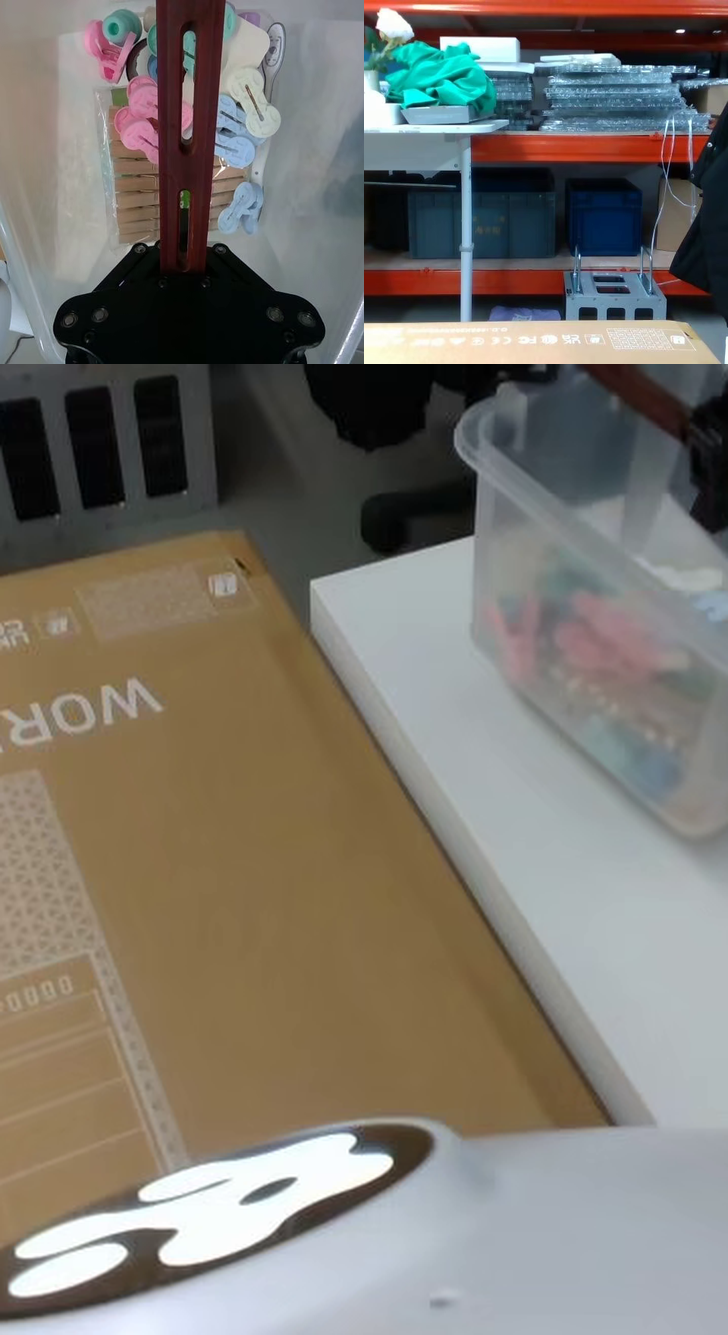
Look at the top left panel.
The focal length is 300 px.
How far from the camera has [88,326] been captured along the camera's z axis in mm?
104

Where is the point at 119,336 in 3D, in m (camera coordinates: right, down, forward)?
(-0.022, 0.054, 0.101)

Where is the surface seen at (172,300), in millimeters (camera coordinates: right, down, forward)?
(-4, 46, 115)

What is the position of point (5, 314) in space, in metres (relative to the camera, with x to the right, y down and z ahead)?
(-0.342, 0.257, 0.546)

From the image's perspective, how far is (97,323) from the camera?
105 millimetres

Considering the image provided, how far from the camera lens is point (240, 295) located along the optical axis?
0.119 m

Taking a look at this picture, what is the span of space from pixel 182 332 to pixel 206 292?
21 mm

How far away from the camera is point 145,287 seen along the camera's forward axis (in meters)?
0.121

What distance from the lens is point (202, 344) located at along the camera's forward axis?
0.330 feet

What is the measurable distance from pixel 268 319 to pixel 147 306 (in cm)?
4.4

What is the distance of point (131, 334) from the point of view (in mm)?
102

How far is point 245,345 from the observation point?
0.332 ft

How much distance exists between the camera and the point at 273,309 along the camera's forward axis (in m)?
0.115

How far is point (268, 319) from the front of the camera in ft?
0.363

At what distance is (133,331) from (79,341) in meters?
0.019
